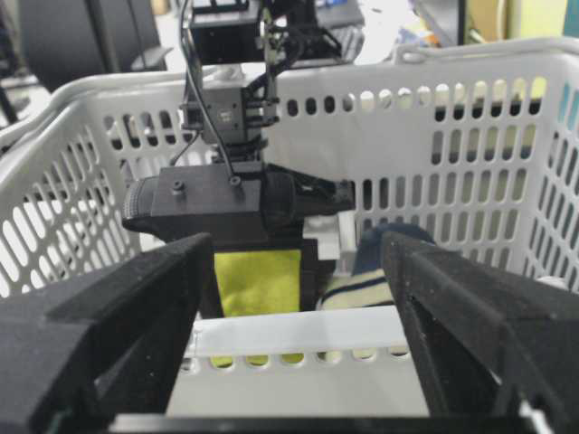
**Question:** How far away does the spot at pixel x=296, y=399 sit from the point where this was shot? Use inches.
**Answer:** Somewhere near 10.6 in.

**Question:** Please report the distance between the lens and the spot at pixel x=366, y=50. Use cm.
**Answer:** 97.0 cm or so.

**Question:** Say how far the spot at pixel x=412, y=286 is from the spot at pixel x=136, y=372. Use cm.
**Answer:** Estimated: 6.2 cm.

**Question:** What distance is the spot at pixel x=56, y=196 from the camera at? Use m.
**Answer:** About 0.382 m.

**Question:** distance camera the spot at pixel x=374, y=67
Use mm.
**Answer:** It's 425 mm away.

